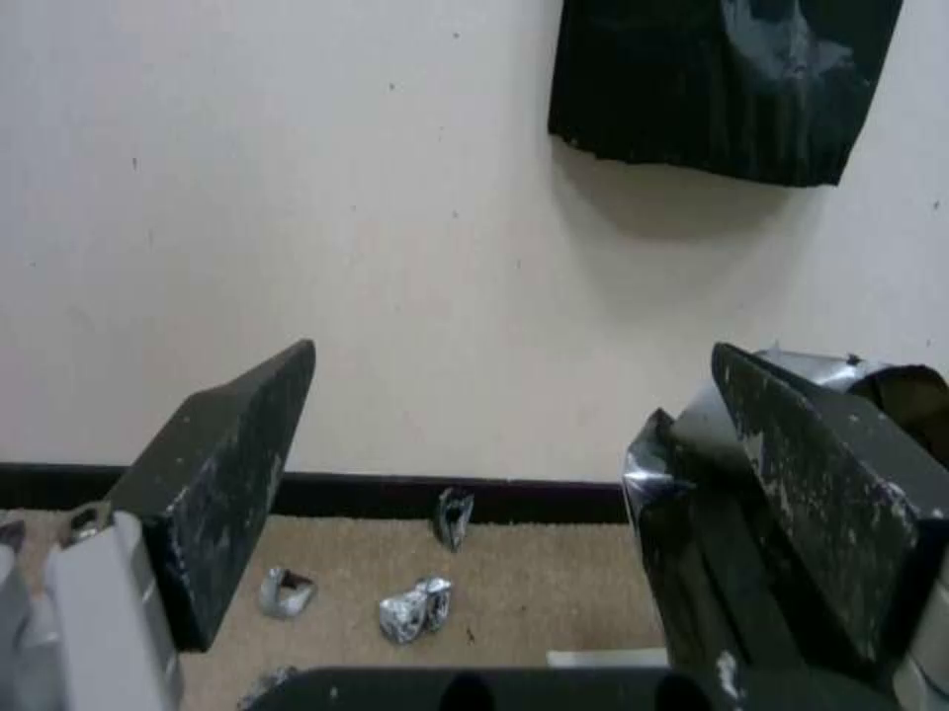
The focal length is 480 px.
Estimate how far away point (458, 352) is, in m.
0.60
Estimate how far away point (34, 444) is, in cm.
61.6
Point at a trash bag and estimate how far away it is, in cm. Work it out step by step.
Position in the image: (752, 90)
Opposite edges: (552, 92), (873, 92)
Apparent size = 873 − 552 = 321 px
True size ≈ 30.6 cm
Distance from the camera = focal length × true size ÷ apparent size = 480 × 30.6 ÷ 321 = 45.8 cm
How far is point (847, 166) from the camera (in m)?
0.53
